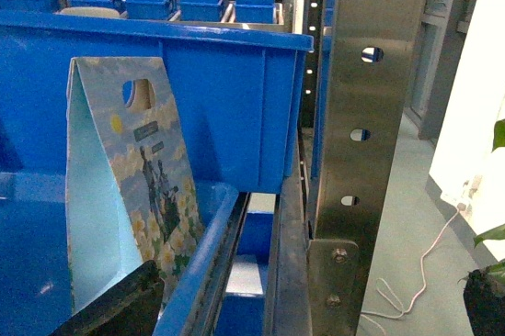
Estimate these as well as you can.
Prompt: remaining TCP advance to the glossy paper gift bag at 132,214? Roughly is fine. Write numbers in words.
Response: Ten centimetres.

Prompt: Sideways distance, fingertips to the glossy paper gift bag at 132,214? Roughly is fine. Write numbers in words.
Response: Left by ten centimetres.

